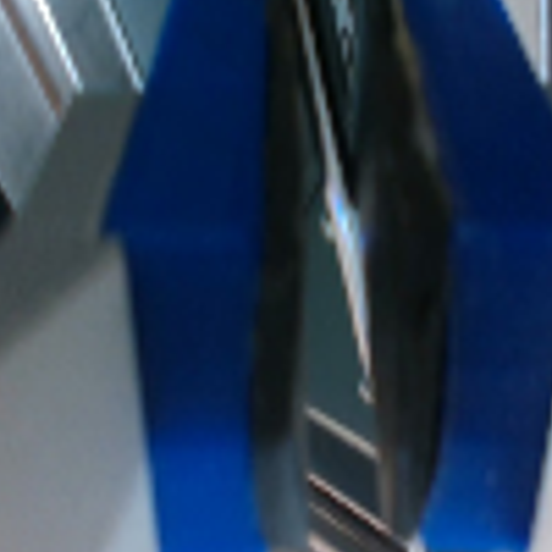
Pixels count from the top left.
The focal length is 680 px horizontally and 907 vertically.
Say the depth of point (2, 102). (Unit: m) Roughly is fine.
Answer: 0.13 meters
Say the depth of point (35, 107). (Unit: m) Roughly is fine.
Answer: 0.14 meters
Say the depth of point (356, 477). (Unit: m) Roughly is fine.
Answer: 0.17 meters
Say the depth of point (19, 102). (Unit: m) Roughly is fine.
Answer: 0.13 meters
